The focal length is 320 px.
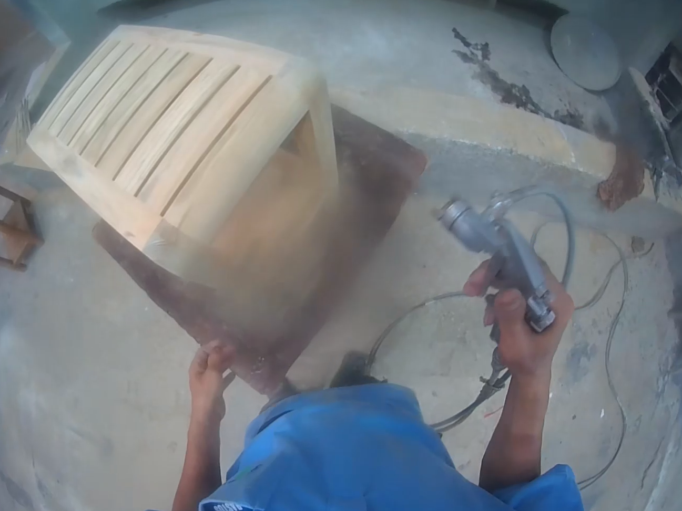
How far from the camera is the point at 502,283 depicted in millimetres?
233

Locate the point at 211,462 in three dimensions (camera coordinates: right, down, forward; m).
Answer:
(-0.179, 0.304, 0.374)

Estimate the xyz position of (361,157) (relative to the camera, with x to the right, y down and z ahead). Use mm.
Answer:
(60, -260, 834)

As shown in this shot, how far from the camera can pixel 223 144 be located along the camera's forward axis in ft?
1.046

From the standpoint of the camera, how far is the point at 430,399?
1269 mm

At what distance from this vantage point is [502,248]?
0.214 meters

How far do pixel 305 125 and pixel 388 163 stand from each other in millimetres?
428

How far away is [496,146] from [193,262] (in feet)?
3.718

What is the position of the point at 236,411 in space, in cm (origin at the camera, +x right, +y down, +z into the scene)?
(-46.1, 72.4, 130.7)

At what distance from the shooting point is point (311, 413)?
41.3 centimetres

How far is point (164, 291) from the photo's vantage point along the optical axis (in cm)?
73.7

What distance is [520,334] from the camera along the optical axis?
215 millimetres

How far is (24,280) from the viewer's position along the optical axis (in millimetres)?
1452

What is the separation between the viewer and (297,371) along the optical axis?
4.152 feet

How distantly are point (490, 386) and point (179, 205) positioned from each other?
482 millimetres

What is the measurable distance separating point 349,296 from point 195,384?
997 mm

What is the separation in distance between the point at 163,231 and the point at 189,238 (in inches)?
1.15
